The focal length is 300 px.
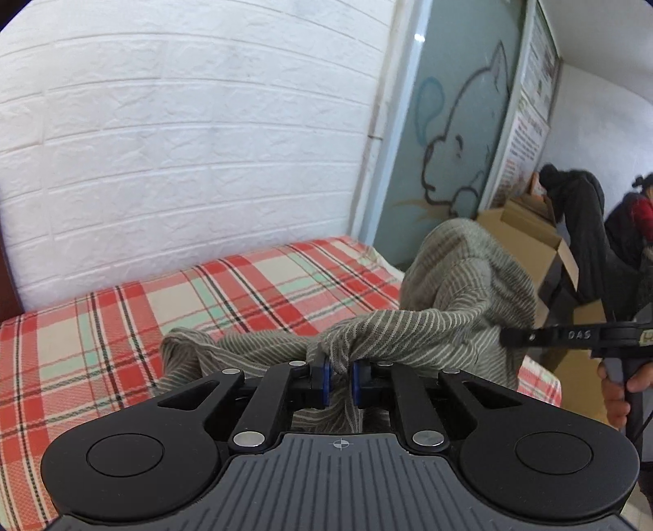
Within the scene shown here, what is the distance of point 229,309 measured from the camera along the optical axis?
1.388 feet

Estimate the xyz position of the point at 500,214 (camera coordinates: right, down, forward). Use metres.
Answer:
(0.672, -0.233, 1.147)

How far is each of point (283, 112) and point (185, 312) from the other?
38.3 cm

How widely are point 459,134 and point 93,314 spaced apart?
1.119m

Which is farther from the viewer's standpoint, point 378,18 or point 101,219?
point 378,18

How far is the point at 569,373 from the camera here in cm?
81.9

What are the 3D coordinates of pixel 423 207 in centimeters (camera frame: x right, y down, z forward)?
(28.0, -21.1, 99.1)

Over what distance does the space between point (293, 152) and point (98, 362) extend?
1.629 ft

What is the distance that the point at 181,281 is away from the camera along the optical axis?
446mm

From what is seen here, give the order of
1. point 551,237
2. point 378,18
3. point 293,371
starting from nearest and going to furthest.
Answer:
1. point 293,371
2. point 378,18
3. point 551,237

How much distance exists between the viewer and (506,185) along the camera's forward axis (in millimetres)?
1472

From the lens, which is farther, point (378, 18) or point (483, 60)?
point (483, 60)

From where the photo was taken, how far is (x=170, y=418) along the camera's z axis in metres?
0.061

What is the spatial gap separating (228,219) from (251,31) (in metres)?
0.345

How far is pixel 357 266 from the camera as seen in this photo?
0.602 metres

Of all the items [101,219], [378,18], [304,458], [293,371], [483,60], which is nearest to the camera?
[304,458]

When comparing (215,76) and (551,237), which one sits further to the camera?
(551,237)

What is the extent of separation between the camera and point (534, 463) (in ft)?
0.143

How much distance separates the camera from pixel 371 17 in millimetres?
498

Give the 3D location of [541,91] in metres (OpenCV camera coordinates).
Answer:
(1.178, -1.040, 1.268)

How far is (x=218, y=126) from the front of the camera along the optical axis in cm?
43.9

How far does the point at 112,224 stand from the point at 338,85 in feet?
1.635

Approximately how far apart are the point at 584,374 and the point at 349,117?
1.102 m
